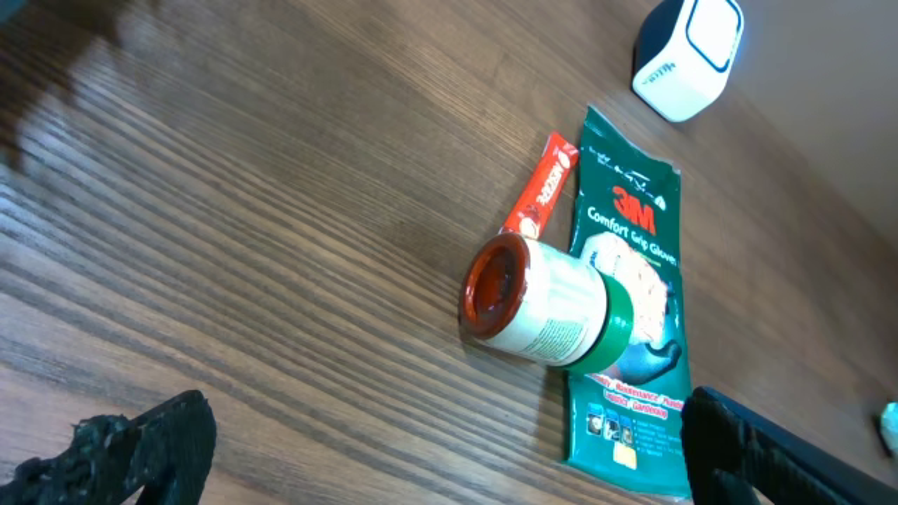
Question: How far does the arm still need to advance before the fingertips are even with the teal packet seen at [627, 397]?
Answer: 17.2 cm

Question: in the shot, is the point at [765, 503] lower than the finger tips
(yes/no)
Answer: Yes

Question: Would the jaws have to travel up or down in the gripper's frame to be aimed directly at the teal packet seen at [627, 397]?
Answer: Down

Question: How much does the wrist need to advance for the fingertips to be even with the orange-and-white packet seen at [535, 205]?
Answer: 24.3 cm

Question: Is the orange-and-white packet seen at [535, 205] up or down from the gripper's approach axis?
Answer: Down

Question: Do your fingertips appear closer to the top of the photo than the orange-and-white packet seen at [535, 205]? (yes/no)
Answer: No

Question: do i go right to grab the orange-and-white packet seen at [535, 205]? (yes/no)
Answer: Yes

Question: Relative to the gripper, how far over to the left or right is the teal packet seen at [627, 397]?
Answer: Right: 12.5 cm

